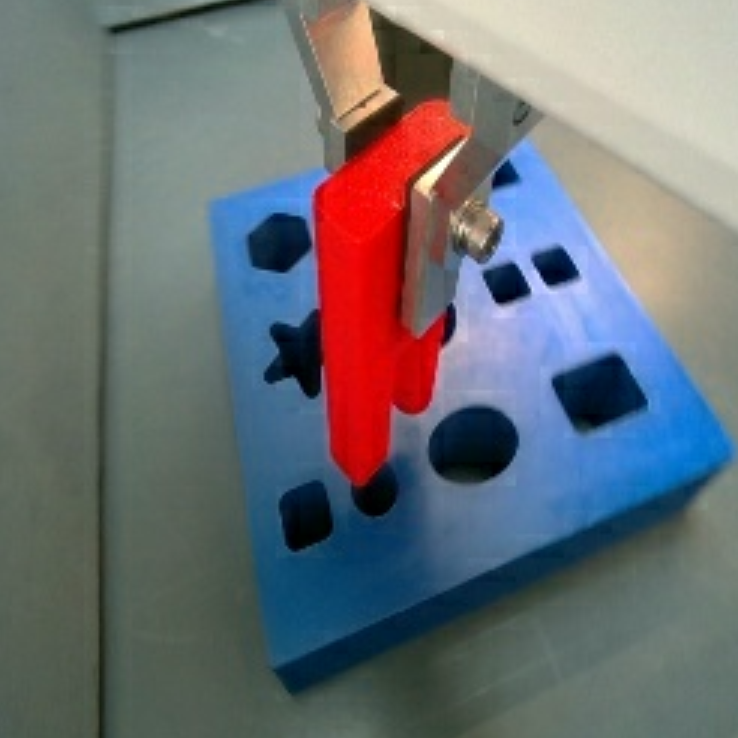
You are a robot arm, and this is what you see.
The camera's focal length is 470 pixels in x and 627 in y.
<question>What's the depth to the point at [508, 628]? Answer in a sentence.</question>
<answer>It's roughly 9.4 inches from the lens.</answer>
<question>Give the depth of the point at [328, 466] relative to the camera. Tell me briefly.</question>
<answer>About 8.9 inches from the camera.</answer>
<question>Let me know how far beyond the point at [634, 130] the point at [97, 109] sits along the viewing direction. Tell me briefly.</question>
<answer>by 15.2 inches</answer>
<question>Is it more than 2 inches from the camera to the point at [454, 190]? Yes or no?</question>
<answer>Yes.</answer>
<question>With the point at [364, 559] as zero, what's the depth of the point at [400, 61]? Answer in a sentence.</question>
<answer>The point at [400, 61] is farther by 8.0 inches.</answer>
